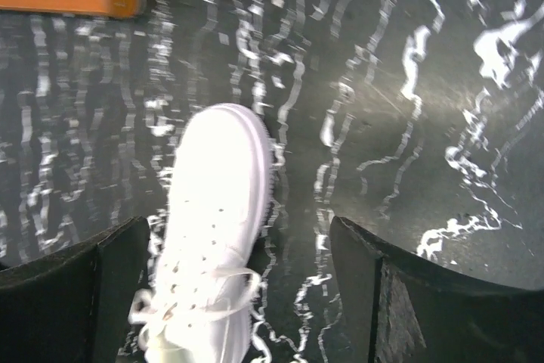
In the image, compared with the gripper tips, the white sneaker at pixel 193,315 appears lower.
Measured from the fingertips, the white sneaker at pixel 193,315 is 5.5in away.
